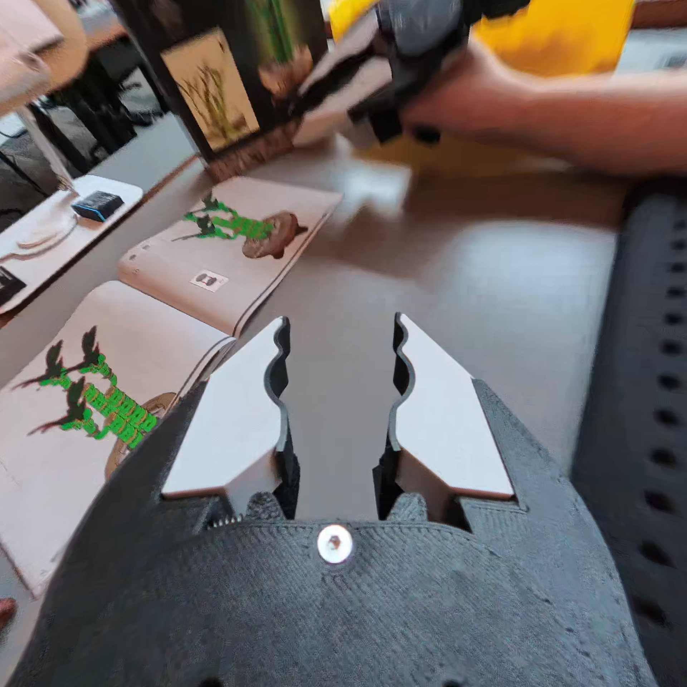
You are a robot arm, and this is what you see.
Query: In this picture, how far from the camera is the spot at (x=573, y=44)?
(A) 0.264 m
(B) 0.538 m
(C) 1.093 m
(D) 0.130 m
Result: (A) 0.264 m
Query: Does the spot at (x=326, y=159) fall at a range of less than 0.6 m from the camera?
(A) Yes
(B) No
Result: (A) Yes
Query: How far off is the spot at (x=644, y=198) from whoever took this picture?
(A) 0.223 m
(B) 0.047 m
(C) 0.103 m
(D) 0.022 m
Result: (A) 0.223 m
